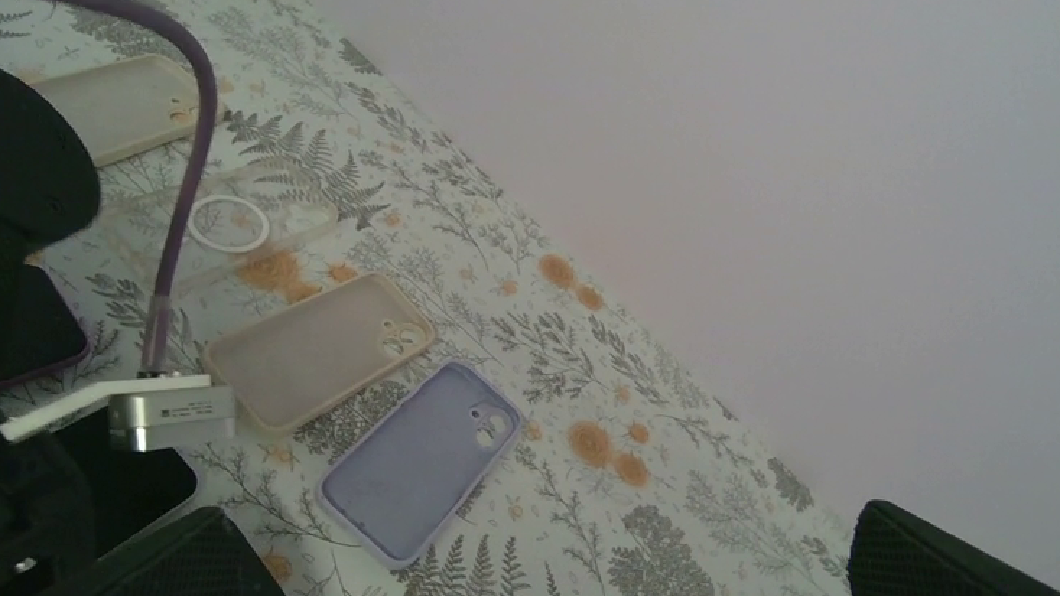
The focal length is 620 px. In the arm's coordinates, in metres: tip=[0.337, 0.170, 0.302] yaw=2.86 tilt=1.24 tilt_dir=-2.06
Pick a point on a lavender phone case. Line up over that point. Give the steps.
Lavender phone case: pixel (397, 485)
Where the gripper would land: below the image
Gap right in the image ≈ 0.047 m
Gap up in the image ≈ 0.152 m
Image right, in the arm's axes = (cos(yaw), sin(yaw)) = (cos(2.86), sin(2.86)) = (-0.961, 0.278)
Image up, in the arm's axes = (-sin(yaw), cos(yaw)) = (-0.278, -0.961)
Move = gap right × image right + gap up × image up = 0.047 × (-0.961, 0.278) + 0.152 × (-0.278, -0.961) = (-0.087, -0.133) m
New position = tip + move = (0.337, 0.170) + (-0.087, -0.133) = (0.250, 0.037) m
Length of the move = √((-0.087)² + (-0.133)²) = 0.159 m
Lined up already (within 0.02 m)? 0.159 ≥ 0.02, so no
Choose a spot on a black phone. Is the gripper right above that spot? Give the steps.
Black phone: pixel (48, 344)
Where the gripper would land: below the image
Gap right in the image ≈ -0.164 m
Gap up in the image ≈ 0.178 m
Image right, in the arm's axes = (cos(yaw), sin(yaw)) = (cos(2.86), sin(2.86)) = (-0.961, 0.278)
Image up, in the arm's axes = (-sin(yaw), cos(yaw)) = (-0.278, -0.961)
Move = gap right × image right + gap up × image up = -0.164 × (-0.961, 0.278) + 0.178 × (-0.278, -0.961) = (0.108, -0.217) m
New position = tip + move = (0.337, 0.170) + (0.108, -0.217) = (0.445, -0.047) m
Length of the move = √(0.108² + (-0.217)²) = 0.242 m
Lined up (within 0.02 m)? 0.242 ≥ 0.02, so no
